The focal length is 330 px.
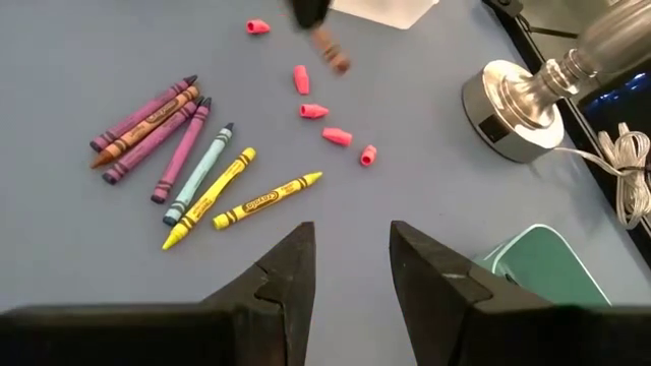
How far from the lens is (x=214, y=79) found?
26.9 centimetres

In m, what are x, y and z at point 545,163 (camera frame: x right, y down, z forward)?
(0.282, -0.024, 0.412)

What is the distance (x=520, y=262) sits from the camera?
0.952 feet

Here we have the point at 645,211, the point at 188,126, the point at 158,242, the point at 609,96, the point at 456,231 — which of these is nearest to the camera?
the point at 158,242

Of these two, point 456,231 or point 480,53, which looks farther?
point 480,53

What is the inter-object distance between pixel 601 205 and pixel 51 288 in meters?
0.560

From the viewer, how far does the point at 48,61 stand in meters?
0.223

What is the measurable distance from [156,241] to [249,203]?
6.2 centimetres

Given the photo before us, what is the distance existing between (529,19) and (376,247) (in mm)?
513

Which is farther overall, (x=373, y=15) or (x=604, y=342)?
(x=373, y=15)

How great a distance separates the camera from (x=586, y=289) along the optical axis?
259 mm

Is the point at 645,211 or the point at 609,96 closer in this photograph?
the point at 645,211

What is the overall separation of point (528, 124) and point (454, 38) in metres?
0.167

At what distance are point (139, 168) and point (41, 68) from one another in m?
0.095

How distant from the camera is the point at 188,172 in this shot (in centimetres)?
22.9

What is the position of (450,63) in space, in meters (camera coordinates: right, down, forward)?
(0.165, -0.152, 0.421)

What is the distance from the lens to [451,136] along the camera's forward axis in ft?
1.177

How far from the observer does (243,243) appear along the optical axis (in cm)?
22.4

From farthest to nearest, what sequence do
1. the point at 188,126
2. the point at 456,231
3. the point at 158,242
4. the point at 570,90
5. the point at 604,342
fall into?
the point at 570,90 > the point at 456,231 > the point at 188,126 > the point at 158,242 > the point at 604,342

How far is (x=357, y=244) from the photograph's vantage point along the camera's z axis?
258 mm

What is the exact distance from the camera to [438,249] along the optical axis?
0.079m

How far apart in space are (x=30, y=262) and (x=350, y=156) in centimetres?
22.6

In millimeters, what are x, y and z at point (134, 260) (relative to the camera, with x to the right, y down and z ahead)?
(-110, 46, 194)
